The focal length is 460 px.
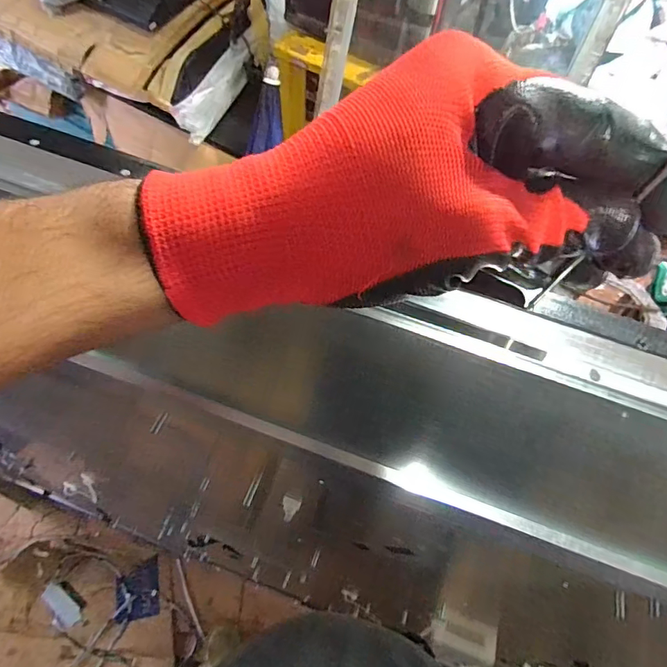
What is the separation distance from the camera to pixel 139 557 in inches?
50.33

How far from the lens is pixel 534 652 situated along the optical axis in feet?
4.128

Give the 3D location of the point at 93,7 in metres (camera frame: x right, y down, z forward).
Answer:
(-0.620, -0.843, 1.192)

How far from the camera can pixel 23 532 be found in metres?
1.257

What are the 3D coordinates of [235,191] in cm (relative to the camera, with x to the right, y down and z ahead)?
(-3.0, -4.3, 14.1)

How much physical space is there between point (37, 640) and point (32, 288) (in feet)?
4.817

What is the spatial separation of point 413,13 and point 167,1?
0.762 m

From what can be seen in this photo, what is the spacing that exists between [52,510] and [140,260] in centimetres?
149.1

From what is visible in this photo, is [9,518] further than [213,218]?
Yes

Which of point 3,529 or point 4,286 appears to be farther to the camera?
point 3,529

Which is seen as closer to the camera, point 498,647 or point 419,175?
point 419,175

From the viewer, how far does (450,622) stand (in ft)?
4.424

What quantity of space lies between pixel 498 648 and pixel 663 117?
7.661 feet

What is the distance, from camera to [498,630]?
1.310 meters

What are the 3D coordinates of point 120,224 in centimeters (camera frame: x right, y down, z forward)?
(-6.4, -3.3, 13.8)

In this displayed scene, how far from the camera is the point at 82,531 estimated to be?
4.276 feet

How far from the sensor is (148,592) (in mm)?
1255

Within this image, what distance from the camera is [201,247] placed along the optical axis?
141mm

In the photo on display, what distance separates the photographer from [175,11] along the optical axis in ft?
3.872

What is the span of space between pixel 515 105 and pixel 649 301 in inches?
72.78

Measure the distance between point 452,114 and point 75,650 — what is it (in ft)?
4.980
